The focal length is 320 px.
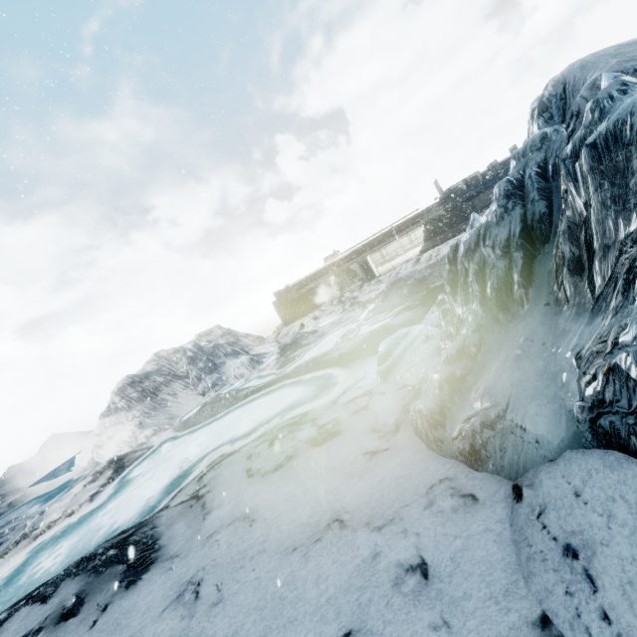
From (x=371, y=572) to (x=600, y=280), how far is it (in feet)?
16.0

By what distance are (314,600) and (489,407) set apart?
3.76 m

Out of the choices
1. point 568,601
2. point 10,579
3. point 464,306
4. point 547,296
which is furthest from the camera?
point 10,579

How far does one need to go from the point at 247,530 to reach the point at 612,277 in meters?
7.71

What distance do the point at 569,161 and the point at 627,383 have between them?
302cm

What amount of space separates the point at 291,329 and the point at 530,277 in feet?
106

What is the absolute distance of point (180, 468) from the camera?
14719mm

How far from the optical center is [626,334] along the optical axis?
322cm

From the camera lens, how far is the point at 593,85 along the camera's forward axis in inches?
192

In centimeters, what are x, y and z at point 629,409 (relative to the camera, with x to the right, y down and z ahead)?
(317, 93, 324)

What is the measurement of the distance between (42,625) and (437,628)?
852 centimetres

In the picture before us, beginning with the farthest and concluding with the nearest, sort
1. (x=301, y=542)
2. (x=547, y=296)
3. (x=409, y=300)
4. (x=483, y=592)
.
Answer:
(x=409, y=300)
(x=301, y=542)
(x=547, y=296)
(x=483, y=592)

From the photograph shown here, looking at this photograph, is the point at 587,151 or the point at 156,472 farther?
the point at 156,472

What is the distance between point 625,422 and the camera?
3.26m

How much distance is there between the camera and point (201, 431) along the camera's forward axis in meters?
18.8

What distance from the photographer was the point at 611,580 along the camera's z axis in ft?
9.27

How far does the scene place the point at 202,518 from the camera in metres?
8.49

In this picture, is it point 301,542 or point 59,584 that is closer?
point 301,542

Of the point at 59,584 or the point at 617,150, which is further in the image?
the point at 59,584

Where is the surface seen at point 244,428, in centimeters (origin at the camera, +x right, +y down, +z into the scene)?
(-354, 525, 1520)

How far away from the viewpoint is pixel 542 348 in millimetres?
4719

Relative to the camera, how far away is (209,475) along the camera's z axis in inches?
414

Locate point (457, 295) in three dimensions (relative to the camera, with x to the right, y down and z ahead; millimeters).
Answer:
(3033, -511, 6957)
